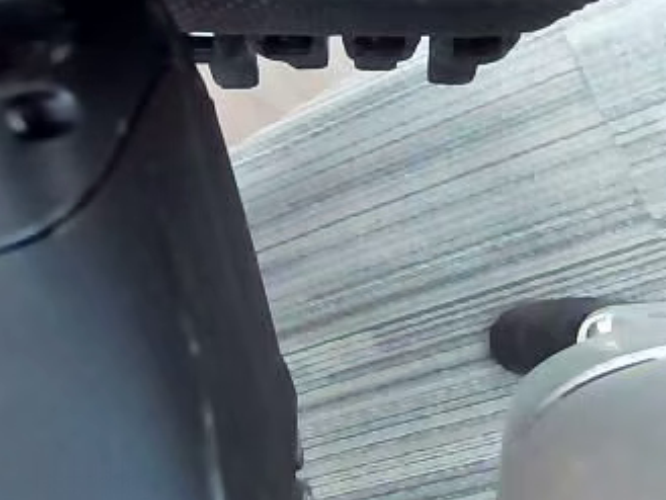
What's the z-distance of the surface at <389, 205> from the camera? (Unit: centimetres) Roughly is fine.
Looks like 65 cm.

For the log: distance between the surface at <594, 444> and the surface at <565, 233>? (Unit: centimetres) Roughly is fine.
Somewhere around 46 cm.

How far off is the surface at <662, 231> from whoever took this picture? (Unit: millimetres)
Somewhere near 556 mm.

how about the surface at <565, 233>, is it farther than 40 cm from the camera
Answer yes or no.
Yes

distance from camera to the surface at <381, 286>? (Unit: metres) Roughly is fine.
Looks like 0.64 m.

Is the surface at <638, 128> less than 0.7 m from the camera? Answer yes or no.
Yes

